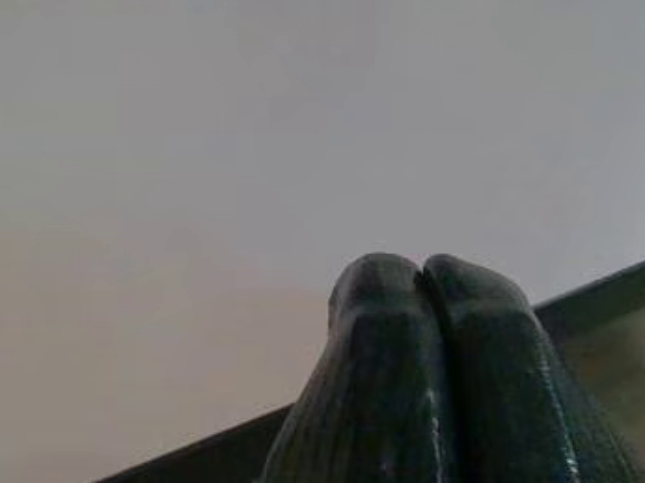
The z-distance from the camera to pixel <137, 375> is 13.7 centimeters.
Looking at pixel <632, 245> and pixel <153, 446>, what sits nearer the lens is pixel <153, 446>.
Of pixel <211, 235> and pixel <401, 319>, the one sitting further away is pixel <211, 235>.
